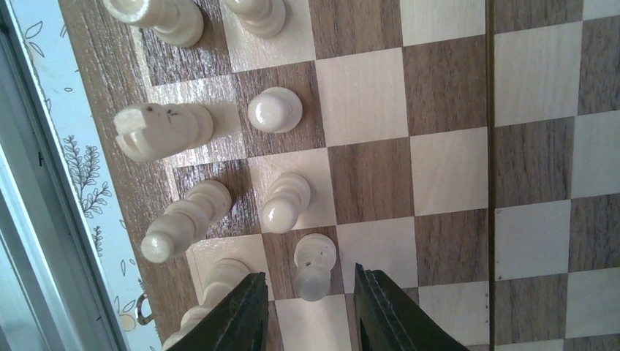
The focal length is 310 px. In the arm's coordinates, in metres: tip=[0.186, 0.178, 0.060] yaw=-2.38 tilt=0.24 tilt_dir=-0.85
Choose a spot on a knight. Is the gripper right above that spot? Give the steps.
Knight: at (161, 131)
Going straight down, the gripper lands at: (317, 273)
Gap right in the picture ~ -0.041 m
Gap up in the picture ~ 0.048 m
Picture right, in the arm's axes = (cos(yaw), sin(yaw)) = (cos(-2.38), sin(-2.38)) = (-0.724, -0.690)
Picture up, in the arm's axes = (-sin(yaw), cos(yaw)) = (0.690, -0.724)
Move = gap right * picture right + gap up * picture up = -0.041 * (-0.724, -0.690) + 0.048 * (0.690, -0.724) = (0.063, -0.006) m
Target = tip + move = (0.186, 0.178) + (0.063, -0.006) = (0.249, 0.172) m
Distance to move = sqrt(0.063**2 + (-0.006)**2) = 0.063 m
Lined up (within 0.02 m)? 0.063 >= 0.02, so no
